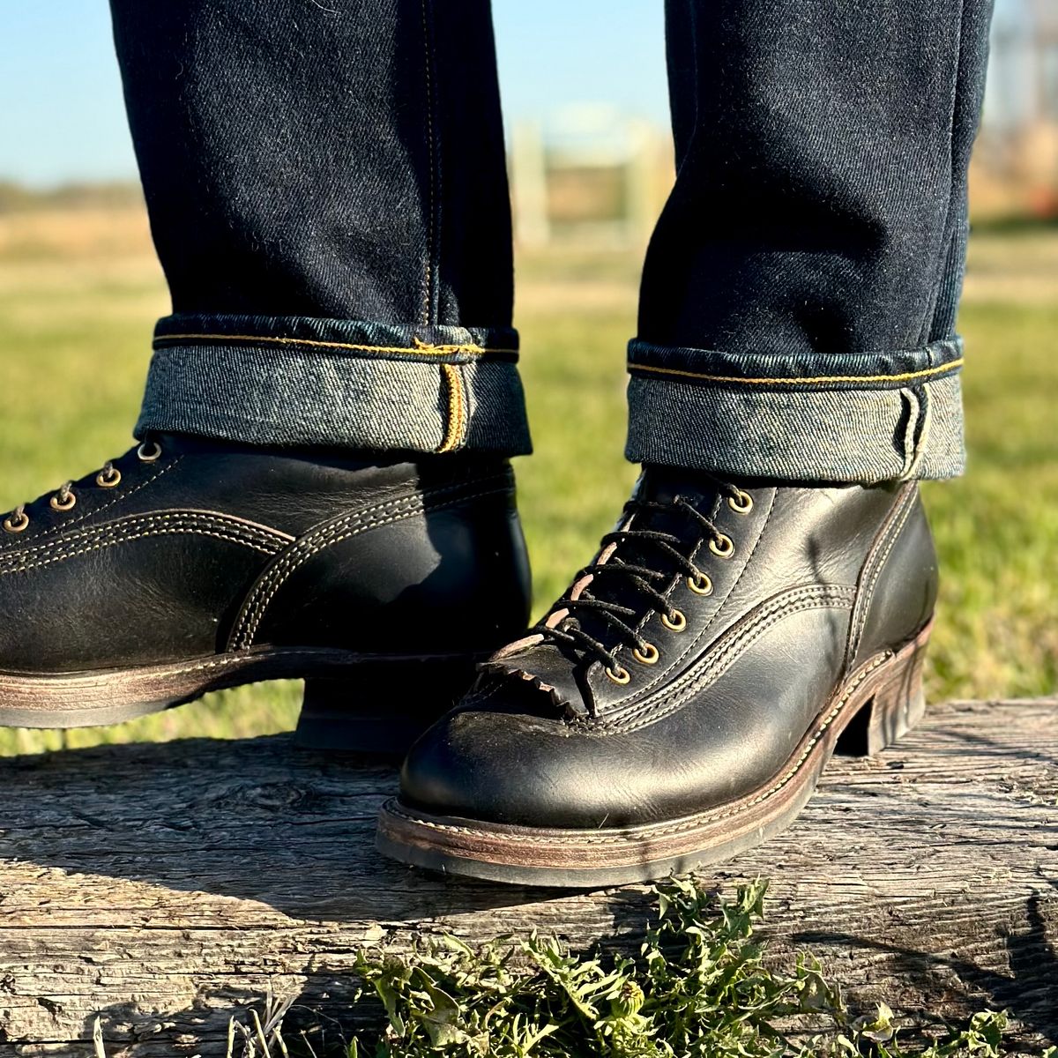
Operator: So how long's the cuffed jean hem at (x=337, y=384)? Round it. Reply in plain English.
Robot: About 18 centimetres, I think.
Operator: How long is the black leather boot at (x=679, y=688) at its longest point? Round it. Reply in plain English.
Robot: Roughly 28 centimetres at its longest.
